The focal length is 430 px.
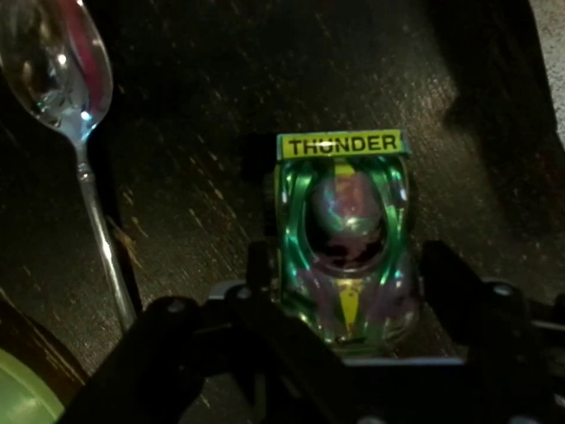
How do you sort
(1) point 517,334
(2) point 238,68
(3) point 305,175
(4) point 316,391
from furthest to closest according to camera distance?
(2) point 238,68
(3) point 305,175
(1) point 517,334
(4) point 316,391

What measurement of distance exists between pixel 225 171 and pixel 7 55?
9.9 centimetres

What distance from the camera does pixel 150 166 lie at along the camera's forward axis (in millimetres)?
198

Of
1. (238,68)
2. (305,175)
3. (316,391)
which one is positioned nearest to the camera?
(316,391)

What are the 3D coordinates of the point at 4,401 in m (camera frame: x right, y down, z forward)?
(-0.145, 0.099, 0.220)

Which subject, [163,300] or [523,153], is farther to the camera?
[523,153]

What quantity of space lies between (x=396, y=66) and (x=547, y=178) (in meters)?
0.093

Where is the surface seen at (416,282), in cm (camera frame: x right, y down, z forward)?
(5.1, 2.7, 16.5)

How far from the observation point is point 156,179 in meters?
0.199

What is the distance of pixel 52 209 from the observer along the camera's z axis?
200mm

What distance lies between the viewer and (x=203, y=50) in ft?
0.618

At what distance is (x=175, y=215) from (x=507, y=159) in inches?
6.34

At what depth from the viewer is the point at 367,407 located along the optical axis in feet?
0.239

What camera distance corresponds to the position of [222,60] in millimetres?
190

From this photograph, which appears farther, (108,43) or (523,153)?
(523,153)

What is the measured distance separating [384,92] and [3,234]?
19.0 cm

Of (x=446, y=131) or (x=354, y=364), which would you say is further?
(x=446, y=131)

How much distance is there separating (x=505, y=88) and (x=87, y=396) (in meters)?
0.206

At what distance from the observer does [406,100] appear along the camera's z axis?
200mm

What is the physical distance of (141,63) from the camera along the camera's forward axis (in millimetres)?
188

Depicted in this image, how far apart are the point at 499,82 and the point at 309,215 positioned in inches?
4.50

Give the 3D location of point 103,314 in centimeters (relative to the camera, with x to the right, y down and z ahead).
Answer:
(-9.0, 5.1, 21.3)

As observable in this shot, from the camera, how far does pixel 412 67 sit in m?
0.196
